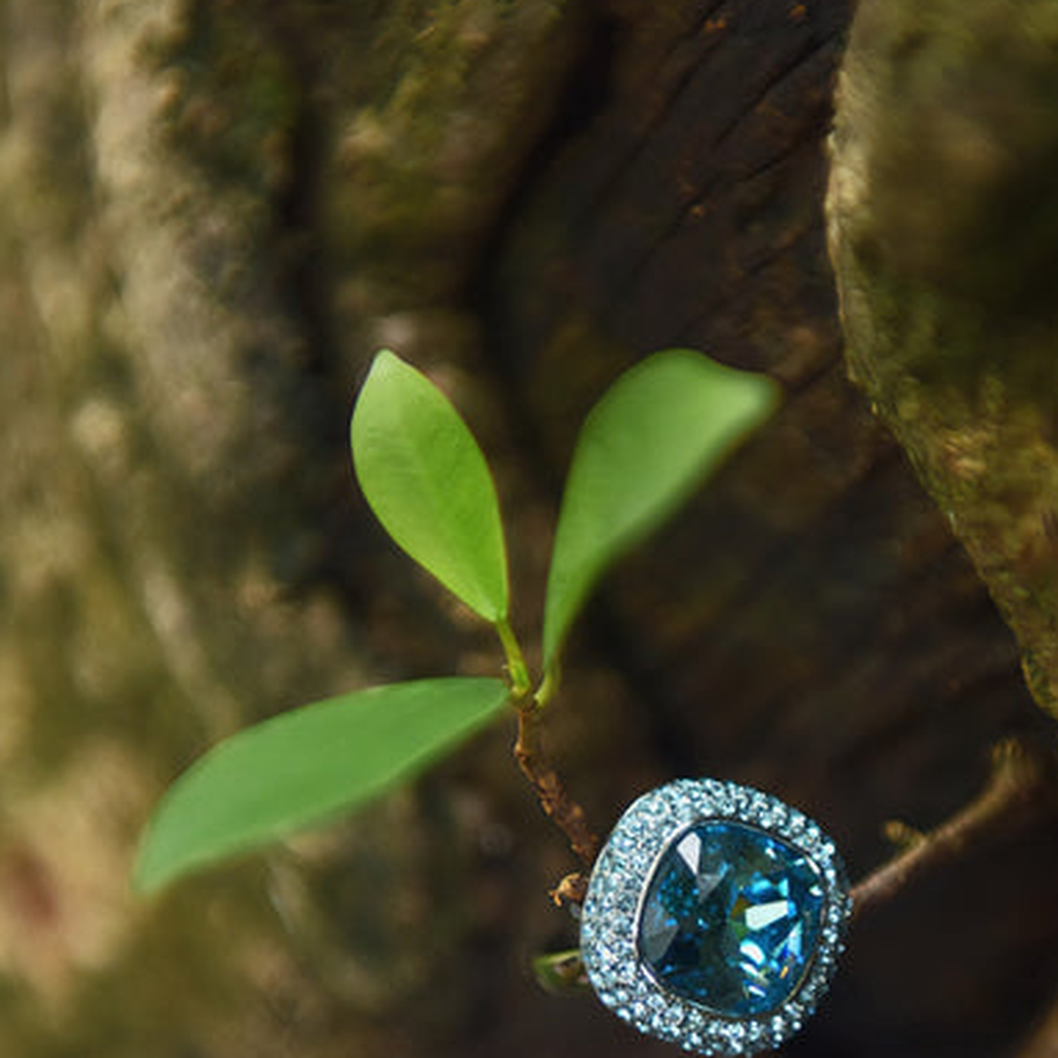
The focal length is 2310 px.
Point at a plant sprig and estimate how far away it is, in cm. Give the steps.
Location: (470, 562)
Opposite edges: (161, 888), (703, 357)
Apparent span = √((703 - 161)² + (888 - 357)²) = 759 px
True span ≈ 3.9 cm
Distance = focal length × true span / apparent span = 2310 × 3.9 / 759 = 11.9 cm
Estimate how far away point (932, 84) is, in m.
0.108
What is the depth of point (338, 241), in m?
0.155
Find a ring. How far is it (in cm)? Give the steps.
Location: (714, 918)
Opposite edges: (700, 1053), (727, 783)
Apparent span = √((727 - 700)² + (1053 - 783)²) = 271 px
True span ≈ 1.6 cm
Distance = focal length × true span / apparent span = 2310 × 1.6 / 271 = 13.6 cm
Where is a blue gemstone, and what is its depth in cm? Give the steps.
Location: (730, 918)
Opposite edges: (719, 1012), (741, 821)
Apparent span = √((741 - 719)² + (1012 - 821)²) = 192 px
True span ≈ 1.1 cm
Distance = focal length × true span / apparent span = 2310 × 1.1 / 192 = 13.2 cm
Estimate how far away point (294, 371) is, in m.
0.157
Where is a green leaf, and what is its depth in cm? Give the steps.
Location: (308, 769)
Opposite edges: (139, 849), (501, 683)
Apparent span = √((501 - 139)² + (849 - 683)²) = 398 px
True span ≈ 2.1 cm
Distance = focal length × true span / apparent span = 2310 × 2.1 / 398 = 12.2 cm
